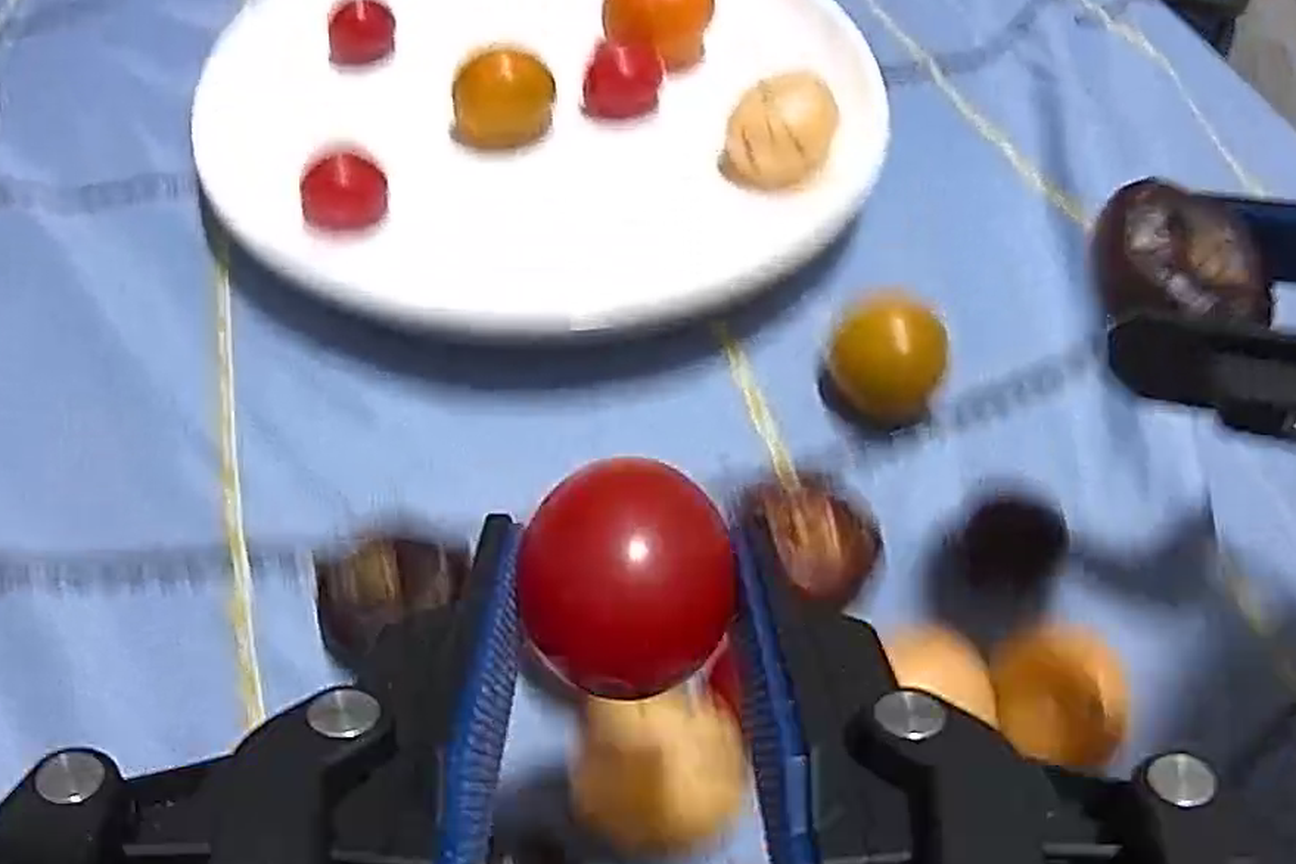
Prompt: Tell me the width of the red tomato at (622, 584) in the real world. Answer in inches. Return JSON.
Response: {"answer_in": 1.0}

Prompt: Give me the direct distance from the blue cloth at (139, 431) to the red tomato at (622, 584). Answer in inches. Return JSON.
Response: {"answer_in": 8.2}

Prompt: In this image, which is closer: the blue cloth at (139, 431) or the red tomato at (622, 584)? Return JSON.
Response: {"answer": "red tomato"}

